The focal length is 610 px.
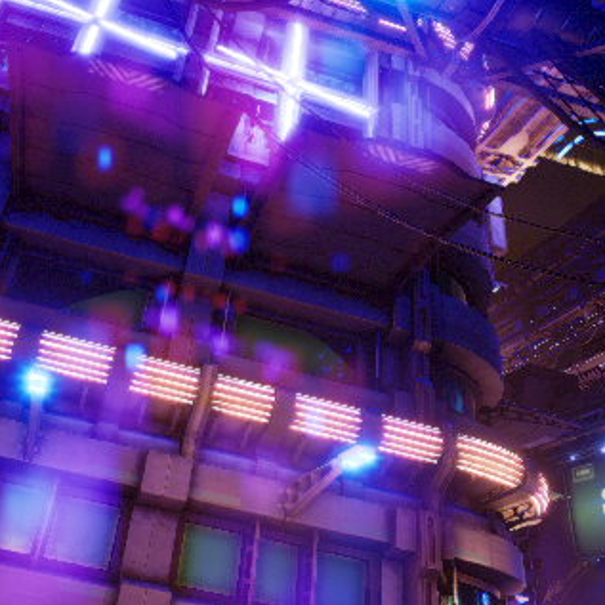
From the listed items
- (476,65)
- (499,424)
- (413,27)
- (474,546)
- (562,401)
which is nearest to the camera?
(413,27)

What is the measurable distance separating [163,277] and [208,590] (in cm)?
636

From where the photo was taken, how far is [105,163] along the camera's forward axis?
11.7 metres

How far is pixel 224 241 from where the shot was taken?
1393 cm

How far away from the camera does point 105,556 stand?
1092 centimetres

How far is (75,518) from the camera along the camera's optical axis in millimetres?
10961

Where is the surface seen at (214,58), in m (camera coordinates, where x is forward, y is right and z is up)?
(16.11, -2.45, 6.68)

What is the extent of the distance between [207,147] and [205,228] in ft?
9.78

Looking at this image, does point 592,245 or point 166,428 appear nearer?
point 166,428

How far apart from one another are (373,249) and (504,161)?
16.2 meters

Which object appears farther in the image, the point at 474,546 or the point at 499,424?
the point at 499,424

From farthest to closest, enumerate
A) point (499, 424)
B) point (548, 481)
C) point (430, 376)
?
point (548, 481) > point (499, 424) > point (430, 376)

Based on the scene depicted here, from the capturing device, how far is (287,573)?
1213 centimetres

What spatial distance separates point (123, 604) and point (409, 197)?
885 cm

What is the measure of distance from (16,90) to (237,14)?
9.77 m

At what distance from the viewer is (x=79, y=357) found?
1102cm

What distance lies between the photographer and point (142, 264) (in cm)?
1313

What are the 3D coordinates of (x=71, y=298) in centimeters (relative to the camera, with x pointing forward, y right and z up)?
(1274, -511, 10)

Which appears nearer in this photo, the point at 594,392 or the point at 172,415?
the point at 172,415

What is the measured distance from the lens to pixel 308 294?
14.3 meters

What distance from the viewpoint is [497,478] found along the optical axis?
13.8 m

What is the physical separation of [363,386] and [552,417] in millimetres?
9262

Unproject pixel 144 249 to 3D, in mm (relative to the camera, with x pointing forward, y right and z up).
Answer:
(13186, -3588, 1217)
